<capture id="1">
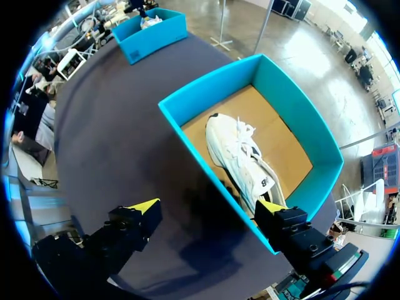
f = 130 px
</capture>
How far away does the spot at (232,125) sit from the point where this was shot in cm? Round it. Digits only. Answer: 29
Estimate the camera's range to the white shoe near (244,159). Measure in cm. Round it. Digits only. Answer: 24
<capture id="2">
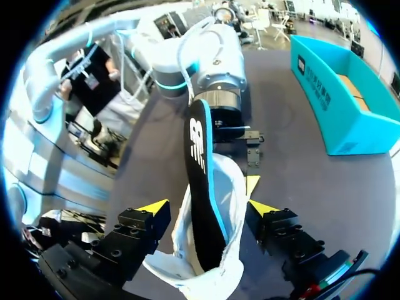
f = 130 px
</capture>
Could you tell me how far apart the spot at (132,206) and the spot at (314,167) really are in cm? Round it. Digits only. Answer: 46
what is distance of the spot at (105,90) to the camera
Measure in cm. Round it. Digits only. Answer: 79
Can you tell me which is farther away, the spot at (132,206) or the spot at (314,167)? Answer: spot at (132,206)
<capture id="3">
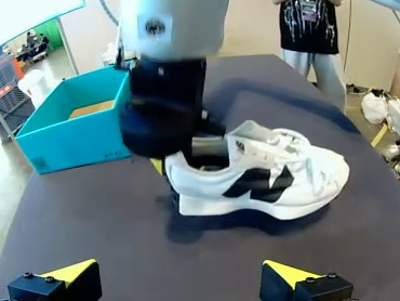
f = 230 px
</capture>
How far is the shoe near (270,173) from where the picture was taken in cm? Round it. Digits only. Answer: 29
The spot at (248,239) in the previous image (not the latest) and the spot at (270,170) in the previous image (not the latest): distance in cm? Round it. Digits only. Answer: 14
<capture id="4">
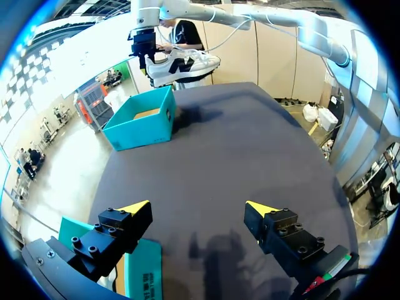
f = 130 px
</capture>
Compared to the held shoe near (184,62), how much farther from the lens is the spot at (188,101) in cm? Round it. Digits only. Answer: 44
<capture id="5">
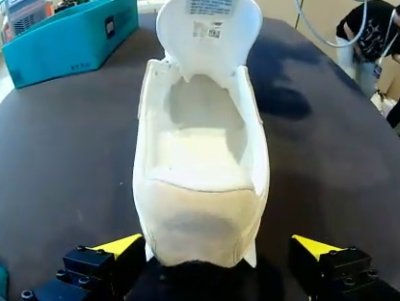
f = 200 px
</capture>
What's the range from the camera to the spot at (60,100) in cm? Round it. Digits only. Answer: 32
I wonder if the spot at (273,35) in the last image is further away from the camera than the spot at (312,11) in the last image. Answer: no
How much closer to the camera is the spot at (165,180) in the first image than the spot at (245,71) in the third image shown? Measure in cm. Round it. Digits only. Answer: 57
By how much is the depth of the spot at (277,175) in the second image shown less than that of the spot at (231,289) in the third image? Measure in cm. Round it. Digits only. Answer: 7
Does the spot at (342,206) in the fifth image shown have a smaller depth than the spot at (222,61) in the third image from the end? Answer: yes
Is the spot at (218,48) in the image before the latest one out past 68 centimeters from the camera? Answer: yes
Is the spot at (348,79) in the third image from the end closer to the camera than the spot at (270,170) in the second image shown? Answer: no
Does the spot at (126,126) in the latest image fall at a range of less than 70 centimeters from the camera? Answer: yes
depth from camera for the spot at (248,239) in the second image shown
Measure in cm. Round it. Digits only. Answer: 19
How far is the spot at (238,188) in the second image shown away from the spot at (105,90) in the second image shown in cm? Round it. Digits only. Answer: 129
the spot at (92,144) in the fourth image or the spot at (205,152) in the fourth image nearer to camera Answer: spot at (205,152) in the fourth image
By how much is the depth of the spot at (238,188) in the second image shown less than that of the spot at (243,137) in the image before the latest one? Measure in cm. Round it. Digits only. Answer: 35
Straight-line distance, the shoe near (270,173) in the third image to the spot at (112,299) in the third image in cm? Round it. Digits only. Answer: 31
